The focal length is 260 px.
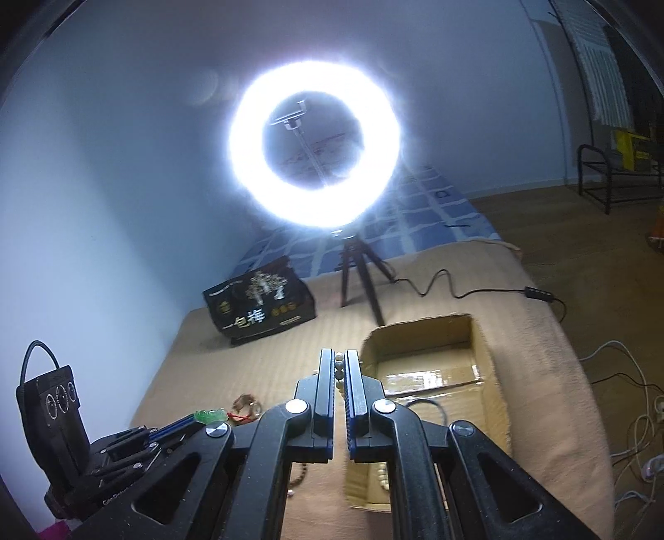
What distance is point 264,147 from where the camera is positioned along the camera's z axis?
37.3 cm

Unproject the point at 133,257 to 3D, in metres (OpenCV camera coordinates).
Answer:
(-0.632, -0.099, 0.617)

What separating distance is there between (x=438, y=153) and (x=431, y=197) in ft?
2.451

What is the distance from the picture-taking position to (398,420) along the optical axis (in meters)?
0.071

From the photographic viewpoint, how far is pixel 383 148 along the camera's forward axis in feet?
1.052

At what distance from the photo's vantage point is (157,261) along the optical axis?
711mm

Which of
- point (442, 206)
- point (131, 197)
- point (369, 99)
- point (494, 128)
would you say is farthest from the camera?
point (494, 128)

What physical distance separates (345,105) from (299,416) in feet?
1.209

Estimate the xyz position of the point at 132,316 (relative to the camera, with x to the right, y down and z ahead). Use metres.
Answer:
(-0.604, 0.082, 0.588)

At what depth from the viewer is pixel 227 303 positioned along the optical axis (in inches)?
21.81

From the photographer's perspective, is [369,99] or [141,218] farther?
[141,218]

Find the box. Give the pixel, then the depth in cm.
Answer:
(489, 373), 26.5 cm

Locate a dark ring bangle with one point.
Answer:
[423,404]

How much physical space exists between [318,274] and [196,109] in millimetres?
1101

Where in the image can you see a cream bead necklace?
[339,367]

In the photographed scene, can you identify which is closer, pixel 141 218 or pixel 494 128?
pixel 141 218

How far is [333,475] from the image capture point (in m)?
0.279

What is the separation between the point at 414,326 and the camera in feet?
1.216

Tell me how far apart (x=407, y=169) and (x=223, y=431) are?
1638mm

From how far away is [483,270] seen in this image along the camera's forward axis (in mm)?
488
